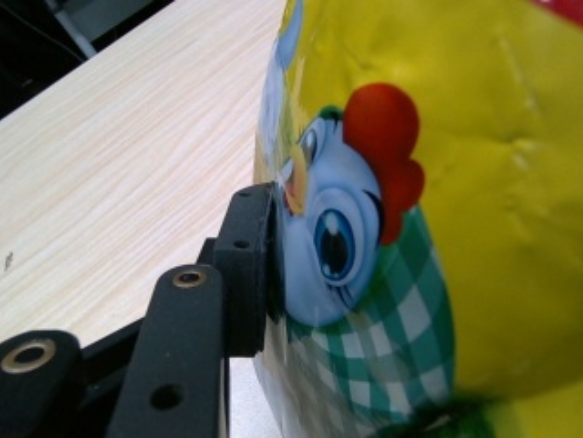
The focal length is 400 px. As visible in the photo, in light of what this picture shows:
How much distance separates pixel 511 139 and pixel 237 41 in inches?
14.09

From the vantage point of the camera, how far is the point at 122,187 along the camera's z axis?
0.28 meters

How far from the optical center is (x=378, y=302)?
0.209 ft

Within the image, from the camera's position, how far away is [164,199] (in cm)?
26.4

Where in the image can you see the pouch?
(480, 208)

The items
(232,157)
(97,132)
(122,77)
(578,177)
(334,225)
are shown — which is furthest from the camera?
(122,77)

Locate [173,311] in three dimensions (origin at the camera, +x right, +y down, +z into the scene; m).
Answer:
(-0.020, 0.016, 0.067)

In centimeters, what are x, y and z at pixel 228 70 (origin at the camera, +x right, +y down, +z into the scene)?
(-5.3, -12.6, 33.5)

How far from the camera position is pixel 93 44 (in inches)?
57.92

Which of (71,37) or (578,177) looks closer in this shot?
(578,177)

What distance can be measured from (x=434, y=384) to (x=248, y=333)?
40mm

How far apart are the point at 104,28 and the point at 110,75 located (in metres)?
1.31

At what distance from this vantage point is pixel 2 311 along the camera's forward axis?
249 millimetres

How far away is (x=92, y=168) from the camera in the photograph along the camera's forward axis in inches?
12.22

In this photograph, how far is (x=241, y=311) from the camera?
8.5 cm

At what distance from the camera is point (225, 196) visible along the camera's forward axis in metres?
0.25

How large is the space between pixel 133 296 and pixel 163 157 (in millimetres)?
111

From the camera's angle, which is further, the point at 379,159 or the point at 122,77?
the point at 122,77
